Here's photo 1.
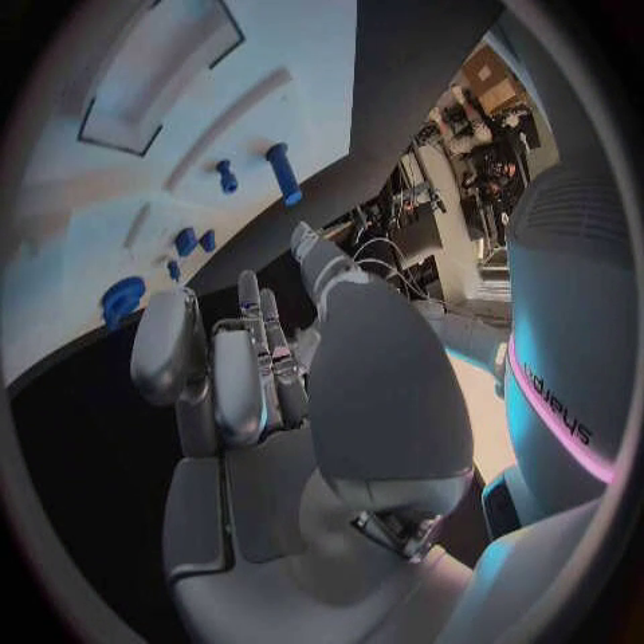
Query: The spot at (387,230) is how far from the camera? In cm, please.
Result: 66.0 cm.
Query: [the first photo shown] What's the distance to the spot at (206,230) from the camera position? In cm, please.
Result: 17.8 cm.
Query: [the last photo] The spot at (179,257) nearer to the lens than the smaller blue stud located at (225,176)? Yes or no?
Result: No.
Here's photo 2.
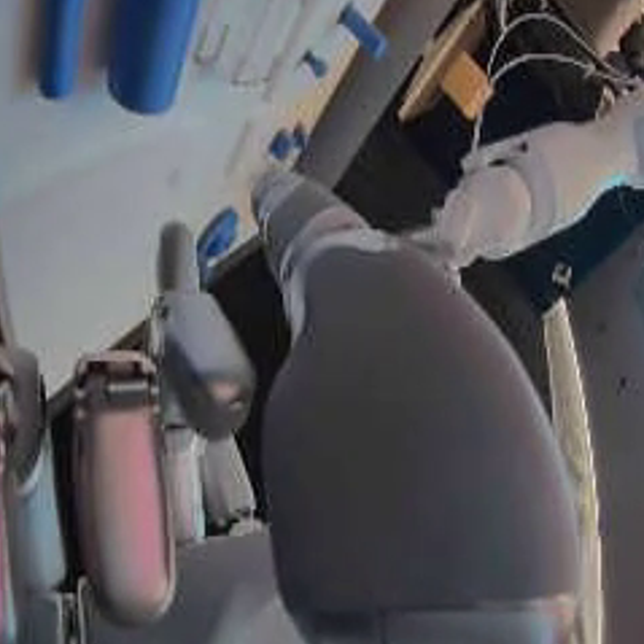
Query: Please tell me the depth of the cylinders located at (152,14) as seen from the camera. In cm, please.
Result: 10.6 cm.
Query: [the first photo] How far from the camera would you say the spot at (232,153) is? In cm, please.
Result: 10.8 cm.
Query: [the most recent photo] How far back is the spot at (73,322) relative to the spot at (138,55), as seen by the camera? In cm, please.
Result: 12.7 cm.
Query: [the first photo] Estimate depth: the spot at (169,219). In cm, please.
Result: 12.1 cm.
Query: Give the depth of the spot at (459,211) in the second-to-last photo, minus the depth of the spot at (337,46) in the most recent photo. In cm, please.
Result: 186.6 cm.
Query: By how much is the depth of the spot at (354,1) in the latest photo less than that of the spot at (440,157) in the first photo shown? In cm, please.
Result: 174.3 cm.
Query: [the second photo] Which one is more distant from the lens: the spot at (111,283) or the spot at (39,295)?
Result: The spot at (111,283).
